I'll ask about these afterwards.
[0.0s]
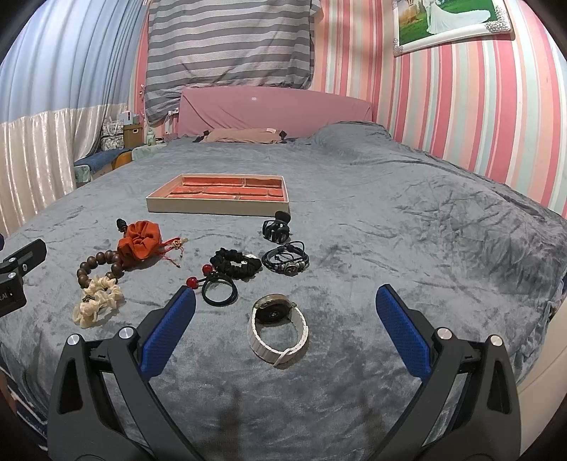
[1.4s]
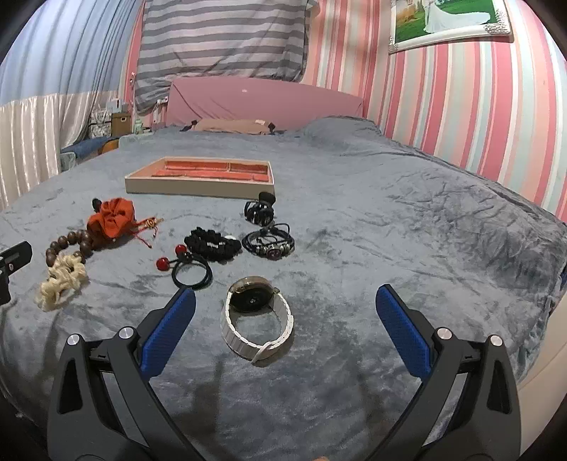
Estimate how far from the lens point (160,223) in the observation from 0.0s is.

It's about 40.2cm away.

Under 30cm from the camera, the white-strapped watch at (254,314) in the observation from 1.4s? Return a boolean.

True

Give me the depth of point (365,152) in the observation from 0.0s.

About 100.8cm.

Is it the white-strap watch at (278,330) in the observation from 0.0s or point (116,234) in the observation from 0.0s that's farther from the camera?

That's point (116,234) in the observation from 0.0s.

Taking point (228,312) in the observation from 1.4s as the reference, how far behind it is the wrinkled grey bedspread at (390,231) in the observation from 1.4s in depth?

I'd say 23.1cm.

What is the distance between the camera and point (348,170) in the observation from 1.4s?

75.7cm.

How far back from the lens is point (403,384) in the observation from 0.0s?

Somewhere near 15.3cm.

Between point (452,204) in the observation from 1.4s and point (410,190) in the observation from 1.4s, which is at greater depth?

Point (410,190) in the observation from 1.4s.

